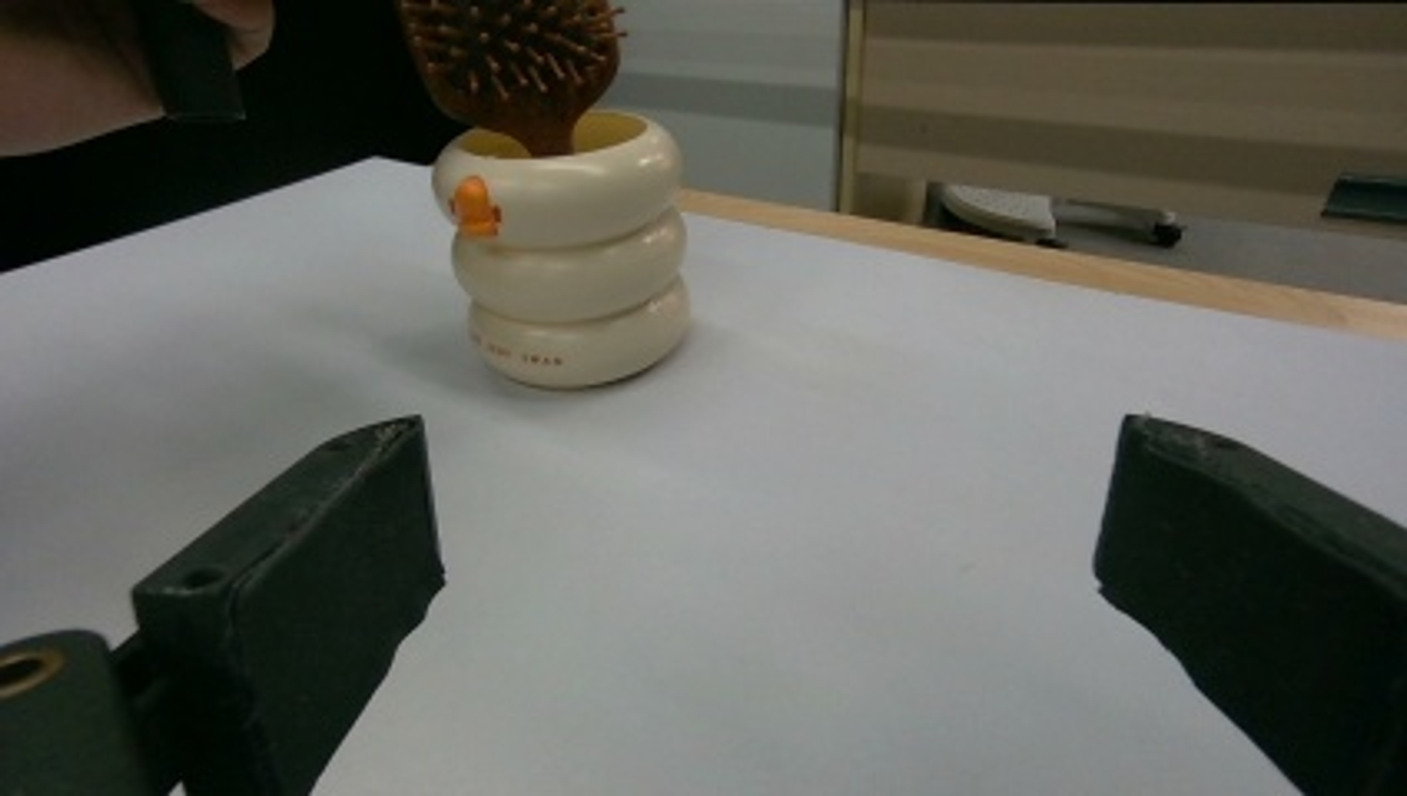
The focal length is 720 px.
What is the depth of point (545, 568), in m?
0.231
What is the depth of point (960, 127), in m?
1.356
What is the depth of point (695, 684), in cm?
19.4
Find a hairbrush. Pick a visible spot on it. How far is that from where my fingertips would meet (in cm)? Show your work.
Where the fingertips would meet: pixel (759, 439), depth ≈ 11.2 cm
Hairbrush: pixel (516, 58), depth ≈ 27.4 cm
Ahead = object depth - fingertip depth = 27.4 - 11.2 = 16.2 cm
Right of the fingertips ≈ -8.0 cm
Down from the fingertips ≈ -13.6 cm
Distance = √(ahead² + right² + down²) = √(16.2² + (-8.0)² + (-13.6)²) = 22.6 cm
